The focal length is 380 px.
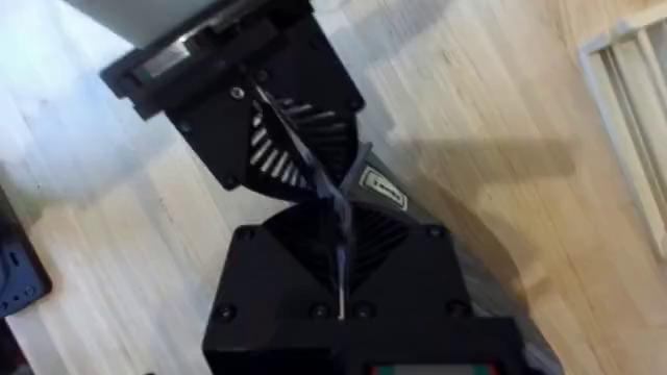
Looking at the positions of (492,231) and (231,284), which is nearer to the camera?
(231,284)

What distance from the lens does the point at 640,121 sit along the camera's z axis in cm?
28.2

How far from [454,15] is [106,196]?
0.358 m

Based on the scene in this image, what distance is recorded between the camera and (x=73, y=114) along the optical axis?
0.367 meters

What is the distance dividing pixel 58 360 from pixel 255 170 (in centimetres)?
36.1

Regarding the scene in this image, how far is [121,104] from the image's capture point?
14.15 inches

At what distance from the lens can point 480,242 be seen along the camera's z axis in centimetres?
32.0

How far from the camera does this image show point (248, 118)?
184 millimetres

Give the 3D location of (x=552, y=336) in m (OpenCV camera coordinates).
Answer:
(0.179, 0.129, 0.317)

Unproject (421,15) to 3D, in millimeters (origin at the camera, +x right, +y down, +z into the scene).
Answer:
(69, -139, 316)

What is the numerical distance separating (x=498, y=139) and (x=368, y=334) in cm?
25.3

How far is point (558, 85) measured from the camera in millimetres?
305

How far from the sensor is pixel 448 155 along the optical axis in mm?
320

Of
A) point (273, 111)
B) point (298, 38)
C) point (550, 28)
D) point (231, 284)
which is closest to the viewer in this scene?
point (231, 284)

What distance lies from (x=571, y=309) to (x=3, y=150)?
1.802 feet

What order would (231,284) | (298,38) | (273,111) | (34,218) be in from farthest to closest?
(34,218)
(273,111)
(298,38)
(231,284)

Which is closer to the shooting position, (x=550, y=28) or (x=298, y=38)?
(x=298, y=38)

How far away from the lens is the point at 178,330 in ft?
1.204

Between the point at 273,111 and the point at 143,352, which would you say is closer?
the point at 273,111

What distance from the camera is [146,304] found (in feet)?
1.215

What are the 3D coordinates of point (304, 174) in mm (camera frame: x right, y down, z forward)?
(-19, -4, 218)

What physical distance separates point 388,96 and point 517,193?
0.439 feet

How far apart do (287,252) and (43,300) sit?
375mm
